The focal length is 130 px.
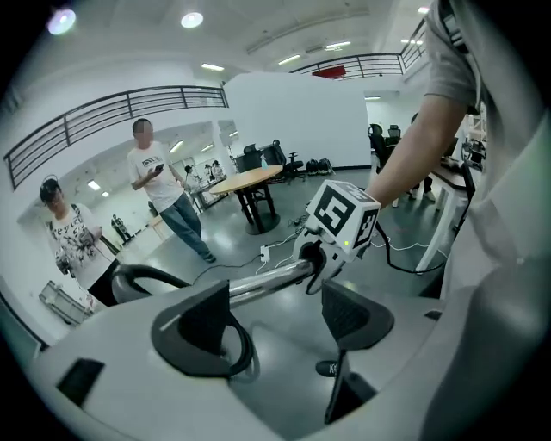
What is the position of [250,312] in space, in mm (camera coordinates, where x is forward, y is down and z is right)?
(903, 758, -196)

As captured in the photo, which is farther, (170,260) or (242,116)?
(242,116)

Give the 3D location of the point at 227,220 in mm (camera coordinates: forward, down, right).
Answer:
(2476, 40, -939)

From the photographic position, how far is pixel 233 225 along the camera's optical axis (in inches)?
87.21

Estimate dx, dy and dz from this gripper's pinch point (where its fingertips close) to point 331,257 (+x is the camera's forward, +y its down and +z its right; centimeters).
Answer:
(9.3, 1.4, 8.5)

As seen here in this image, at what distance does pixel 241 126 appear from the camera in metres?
3.57

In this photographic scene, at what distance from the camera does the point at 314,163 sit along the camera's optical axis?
3185mm

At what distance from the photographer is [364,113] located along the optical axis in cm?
224.8

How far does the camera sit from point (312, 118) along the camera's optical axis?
108.78 inches

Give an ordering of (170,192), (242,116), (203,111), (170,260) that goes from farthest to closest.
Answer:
(242,116) → (203,111) → (170,260) → (170,192)

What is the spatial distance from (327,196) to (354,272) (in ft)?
3.54

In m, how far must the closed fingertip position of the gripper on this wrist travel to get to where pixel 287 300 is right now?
1.01

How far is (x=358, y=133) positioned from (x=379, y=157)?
158.1 centimetres

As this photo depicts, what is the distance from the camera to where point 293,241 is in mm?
1476

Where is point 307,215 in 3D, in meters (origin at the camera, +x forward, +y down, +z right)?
(1.839, -0.033, 0.465)

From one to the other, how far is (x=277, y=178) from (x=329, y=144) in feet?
5.49

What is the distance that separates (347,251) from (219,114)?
15.922 feet

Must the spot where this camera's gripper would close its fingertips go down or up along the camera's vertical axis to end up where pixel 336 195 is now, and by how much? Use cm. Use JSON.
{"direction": "up", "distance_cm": 8.3}

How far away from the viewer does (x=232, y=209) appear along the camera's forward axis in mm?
2865

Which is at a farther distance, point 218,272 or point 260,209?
point 260,209

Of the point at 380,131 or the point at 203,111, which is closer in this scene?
the point at 380,131

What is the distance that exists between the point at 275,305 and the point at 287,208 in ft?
5.15

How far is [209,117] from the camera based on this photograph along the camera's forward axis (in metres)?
2.99

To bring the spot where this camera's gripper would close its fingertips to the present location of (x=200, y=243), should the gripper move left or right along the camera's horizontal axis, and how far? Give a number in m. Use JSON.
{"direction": "left", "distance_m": 0.917}

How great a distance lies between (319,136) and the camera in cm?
294.8

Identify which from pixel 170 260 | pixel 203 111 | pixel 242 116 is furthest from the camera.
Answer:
pixel 242 116

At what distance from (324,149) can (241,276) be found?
3446 mm
